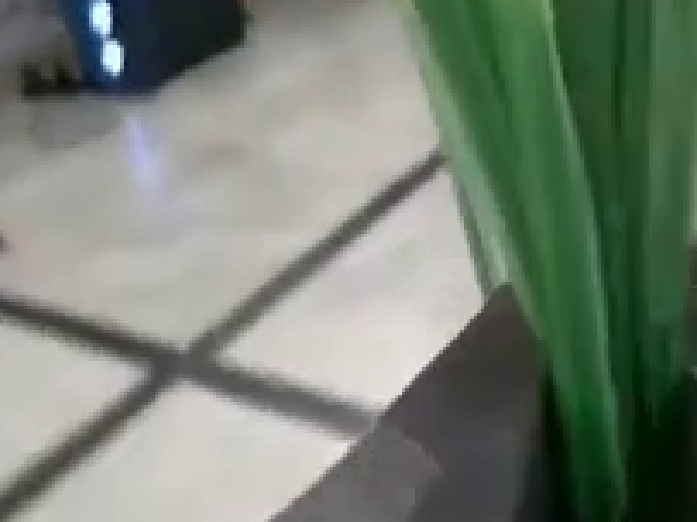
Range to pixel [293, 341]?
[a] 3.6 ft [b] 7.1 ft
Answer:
b
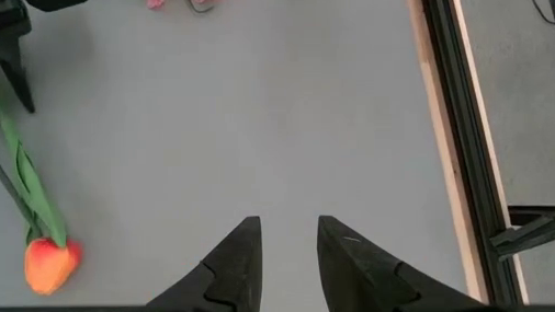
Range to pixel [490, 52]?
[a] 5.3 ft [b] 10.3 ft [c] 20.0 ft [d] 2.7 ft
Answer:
a
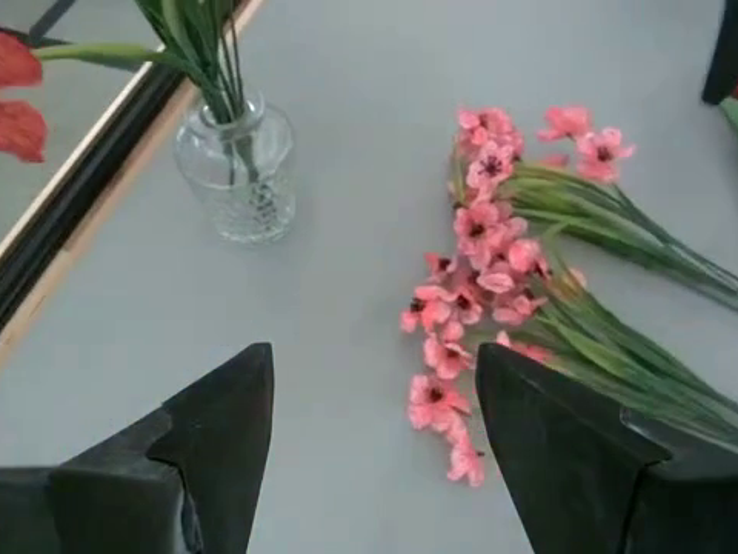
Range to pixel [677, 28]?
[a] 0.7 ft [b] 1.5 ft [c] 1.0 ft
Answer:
b
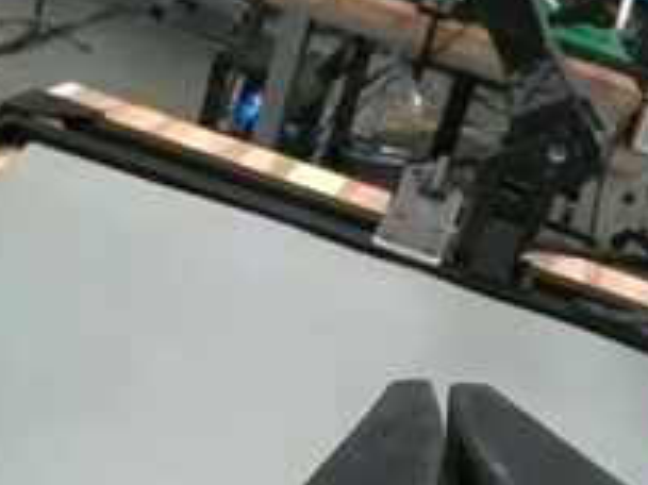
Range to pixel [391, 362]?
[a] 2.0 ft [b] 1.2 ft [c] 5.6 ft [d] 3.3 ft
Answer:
a
